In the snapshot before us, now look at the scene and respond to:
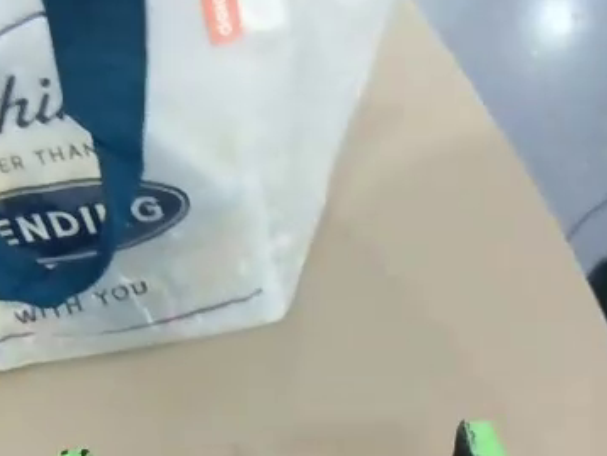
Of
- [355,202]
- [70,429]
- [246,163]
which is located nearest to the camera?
[246,163]

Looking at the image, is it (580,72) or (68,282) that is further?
(580,72)

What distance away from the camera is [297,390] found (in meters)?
0.400

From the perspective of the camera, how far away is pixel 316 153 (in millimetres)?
337

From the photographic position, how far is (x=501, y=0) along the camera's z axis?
157.1 centimetres

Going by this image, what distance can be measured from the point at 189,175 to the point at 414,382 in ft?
0.716

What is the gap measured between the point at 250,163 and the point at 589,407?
307 mm

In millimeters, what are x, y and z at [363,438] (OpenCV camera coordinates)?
(43, 139, 391)

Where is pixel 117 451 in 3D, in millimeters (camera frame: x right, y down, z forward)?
(-123, 149, 376)

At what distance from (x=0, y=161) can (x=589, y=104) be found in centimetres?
154.5

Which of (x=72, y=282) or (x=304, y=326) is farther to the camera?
(x=304, y=326)

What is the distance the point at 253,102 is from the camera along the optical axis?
27.9 cm

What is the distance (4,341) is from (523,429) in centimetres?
36.2

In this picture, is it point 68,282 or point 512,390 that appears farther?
point 512,390

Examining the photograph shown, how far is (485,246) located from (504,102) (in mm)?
1117

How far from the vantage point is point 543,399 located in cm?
40.9

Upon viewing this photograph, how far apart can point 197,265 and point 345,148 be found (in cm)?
17.3

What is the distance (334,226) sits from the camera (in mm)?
446

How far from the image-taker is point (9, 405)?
15.04 inches

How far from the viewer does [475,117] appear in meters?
0.490

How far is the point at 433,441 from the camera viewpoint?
0.392 m

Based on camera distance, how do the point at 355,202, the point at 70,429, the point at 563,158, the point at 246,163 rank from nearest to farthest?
1. the point at 246,163
2. the point at 70,429
3. the point at 355,202
4. the point at 563,158

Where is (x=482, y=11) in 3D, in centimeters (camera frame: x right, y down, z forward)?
(49.4, -59.2, 155.1)
